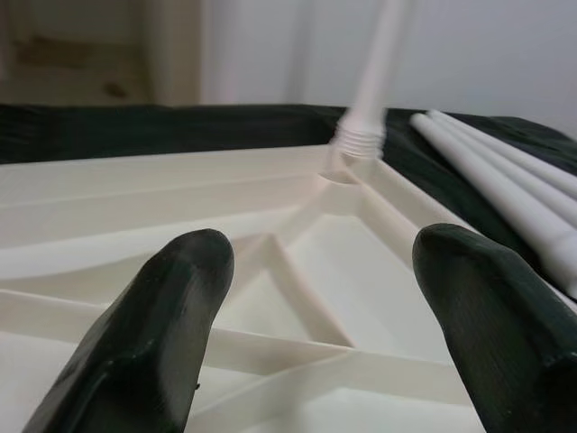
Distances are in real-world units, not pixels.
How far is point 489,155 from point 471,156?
0.04 metres

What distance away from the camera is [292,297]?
0.22 m

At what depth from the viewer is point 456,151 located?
1.495 ft

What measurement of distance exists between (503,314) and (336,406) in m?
0.13

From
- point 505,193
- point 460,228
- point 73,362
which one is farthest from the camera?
point 505,193

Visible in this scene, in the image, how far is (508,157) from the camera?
476 millimetres

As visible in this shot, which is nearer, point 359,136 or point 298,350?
point 298,350

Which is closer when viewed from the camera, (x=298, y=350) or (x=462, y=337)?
(x=462, y=337)

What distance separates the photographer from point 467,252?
7.9 cm

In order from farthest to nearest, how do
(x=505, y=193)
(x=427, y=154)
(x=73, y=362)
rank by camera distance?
(x=427, y=154), (x=505, y=193), (x=73, y=362)

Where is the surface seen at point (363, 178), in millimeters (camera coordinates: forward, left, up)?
(359, -69, 35)

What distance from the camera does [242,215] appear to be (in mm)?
287

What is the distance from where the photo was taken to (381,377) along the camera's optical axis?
0.18 meters

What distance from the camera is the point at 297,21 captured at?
0.54 m

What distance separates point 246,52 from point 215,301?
527 mm

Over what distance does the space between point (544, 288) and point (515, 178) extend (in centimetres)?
38.9

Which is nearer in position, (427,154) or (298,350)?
(298,350)

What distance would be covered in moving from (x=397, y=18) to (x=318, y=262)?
22.6 cm

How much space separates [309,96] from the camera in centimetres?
60.5

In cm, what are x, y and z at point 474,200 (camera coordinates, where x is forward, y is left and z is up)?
(37.9, -18.7, 1.4)

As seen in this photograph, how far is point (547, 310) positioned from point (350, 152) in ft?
1.04

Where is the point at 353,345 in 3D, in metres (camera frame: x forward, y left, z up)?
(0.197, -0.033, -0.070)

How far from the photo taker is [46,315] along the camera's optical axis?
0.587ft
